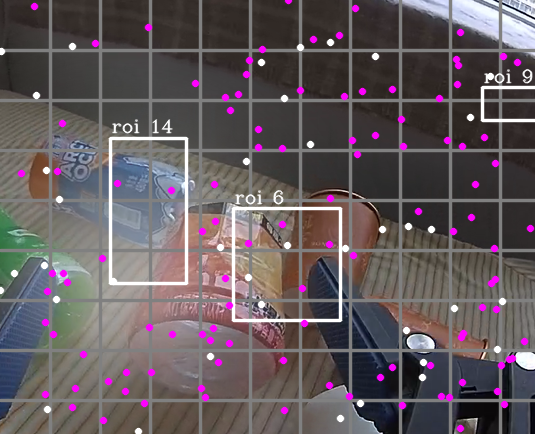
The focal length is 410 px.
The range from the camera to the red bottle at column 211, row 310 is 0.188 m.
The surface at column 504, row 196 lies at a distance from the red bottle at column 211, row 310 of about 0.436 m.
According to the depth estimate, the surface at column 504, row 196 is 0.460 m from the camera.
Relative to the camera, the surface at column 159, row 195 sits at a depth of 0.277 m.
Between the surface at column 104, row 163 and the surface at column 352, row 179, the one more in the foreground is the surface at column 104, row 163.
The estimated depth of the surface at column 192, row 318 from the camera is 0.185 m.
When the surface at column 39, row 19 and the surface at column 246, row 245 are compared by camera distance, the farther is the surface at column 39, row 19.
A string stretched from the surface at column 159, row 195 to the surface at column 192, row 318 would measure 0.119 m.
